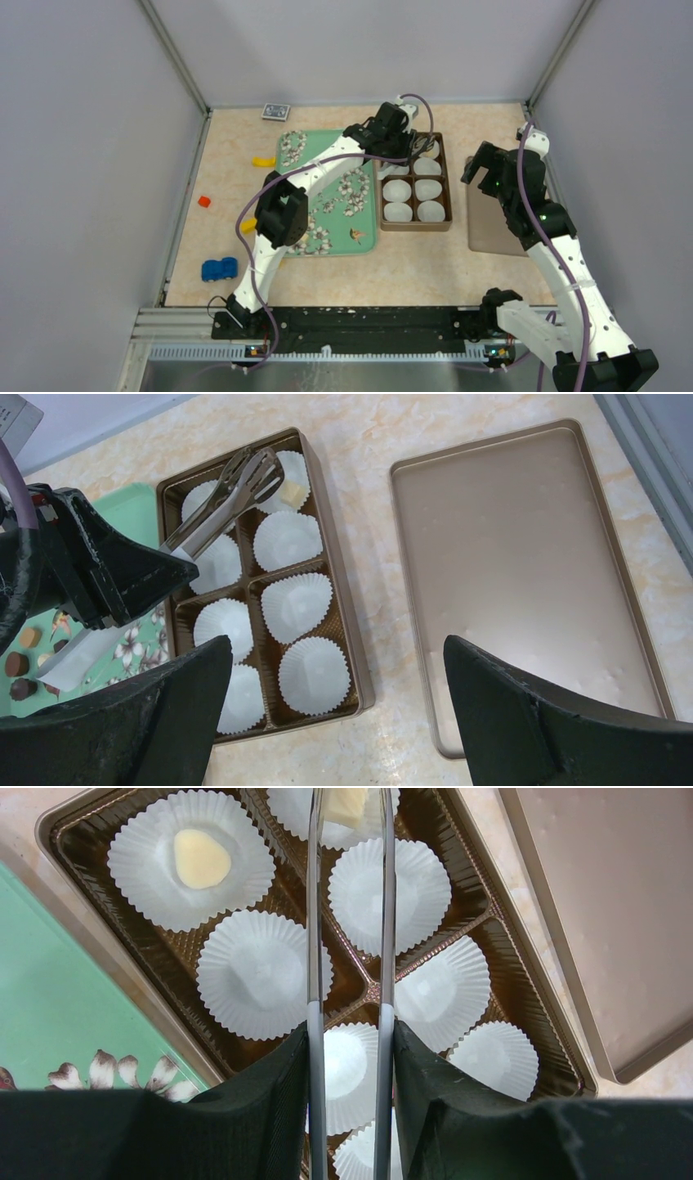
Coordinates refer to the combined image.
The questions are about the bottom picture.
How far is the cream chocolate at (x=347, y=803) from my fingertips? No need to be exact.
about 15 cm
